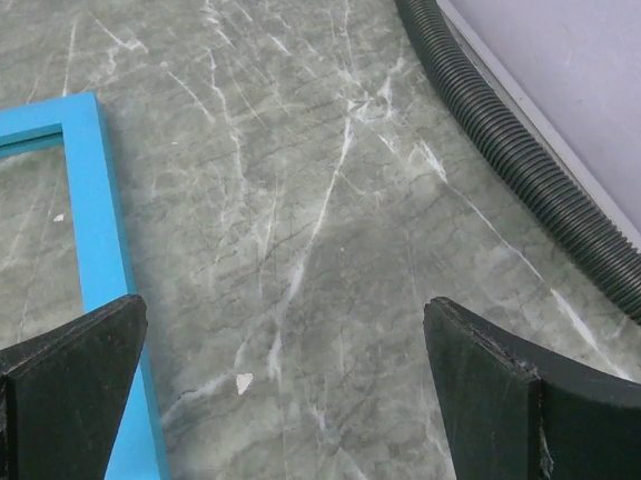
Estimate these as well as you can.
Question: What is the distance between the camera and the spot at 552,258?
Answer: Seen from the camera, the spot at 552,258 lies at a depth of 25.1 centimetres.

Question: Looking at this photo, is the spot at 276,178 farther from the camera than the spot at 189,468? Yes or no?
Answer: Yes.

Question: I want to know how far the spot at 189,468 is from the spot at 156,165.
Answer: Straight-line distance, the spot at 189,468 to the spot at 156,165: 16.2 centimetres.

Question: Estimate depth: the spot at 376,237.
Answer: The spot at 376,237 is at a depth of 25.3 centimetres.

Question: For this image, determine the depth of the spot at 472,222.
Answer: From the lens, the spot at 472,222 is about 26.0 centimetres away.

